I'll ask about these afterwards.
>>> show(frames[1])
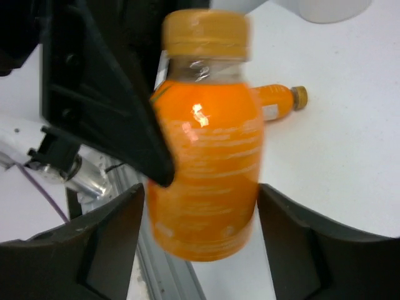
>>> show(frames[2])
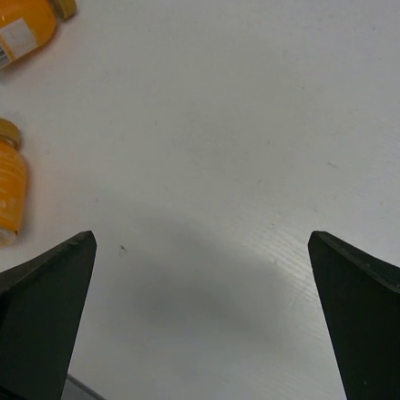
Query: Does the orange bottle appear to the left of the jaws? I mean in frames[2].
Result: Yep.
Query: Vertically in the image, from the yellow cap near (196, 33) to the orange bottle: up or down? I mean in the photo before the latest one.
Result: Down.
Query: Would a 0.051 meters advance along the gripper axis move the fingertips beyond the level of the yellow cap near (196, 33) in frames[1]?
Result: Yep.
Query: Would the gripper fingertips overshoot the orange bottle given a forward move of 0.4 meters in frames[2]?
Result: Yep.
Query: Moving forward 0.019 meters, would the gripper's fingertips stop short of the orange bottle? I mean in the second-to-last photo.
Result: Nope.
